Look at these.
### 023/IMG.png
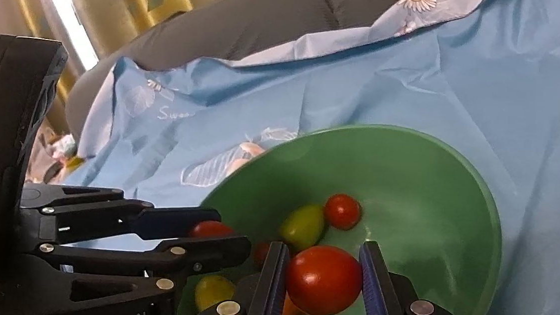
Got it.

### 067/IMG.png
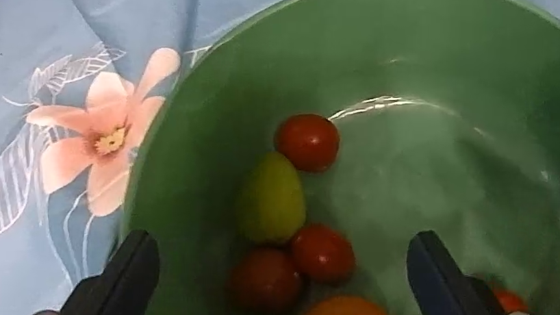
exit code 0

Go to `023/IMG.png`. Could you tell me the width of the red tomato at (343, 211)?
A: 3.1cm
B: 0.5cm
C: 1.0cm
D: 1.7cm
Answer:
A
